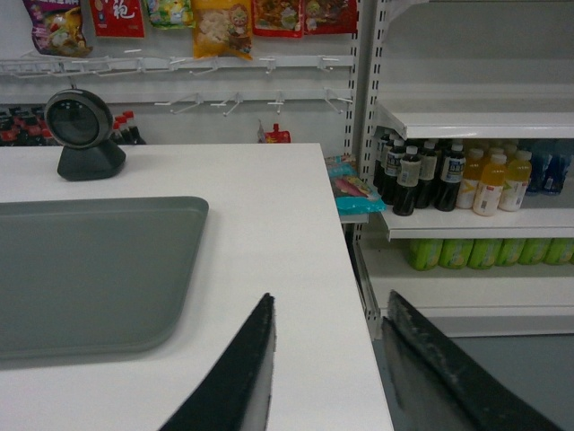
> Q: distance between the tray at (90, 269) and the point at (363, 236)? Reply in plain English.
Around 120.4 cm.
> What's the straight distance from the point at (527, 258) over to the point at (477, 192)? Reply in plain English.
41.2 cm or so.
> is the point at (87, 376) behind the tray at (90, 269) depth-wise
No.
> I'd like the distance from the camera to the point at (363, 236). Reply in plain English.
Looks like 147.4 cm.
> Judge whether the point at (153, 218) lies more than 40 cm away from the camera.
Yes.
